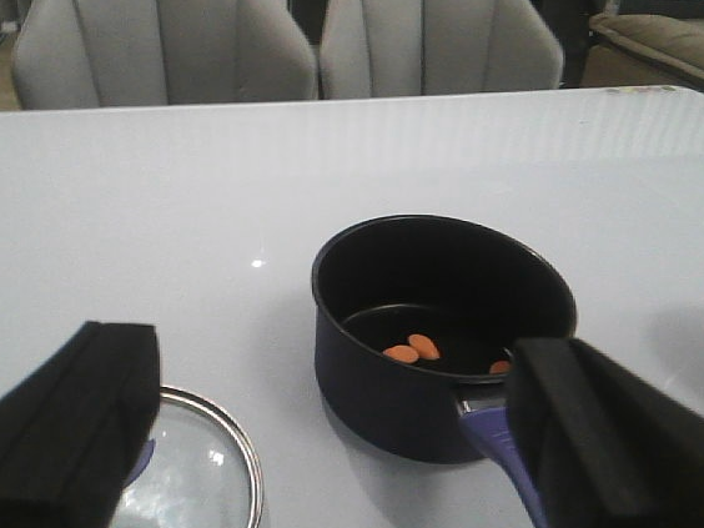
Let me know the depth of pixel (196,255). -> 0.571 m
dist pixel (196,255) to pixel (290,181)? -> 0.176 m
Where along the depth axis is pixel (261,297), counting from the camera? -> 0.526 m
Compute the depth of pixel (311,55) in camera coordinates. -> 1.020 m
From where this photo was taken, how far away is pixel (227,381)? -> 0.446 m
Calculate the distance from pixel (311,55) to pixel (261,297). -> 0.622 m
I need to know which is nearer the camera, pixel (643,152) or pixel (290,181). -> pixel (290,181)
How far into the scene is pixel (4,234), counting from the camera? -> 0.578 m
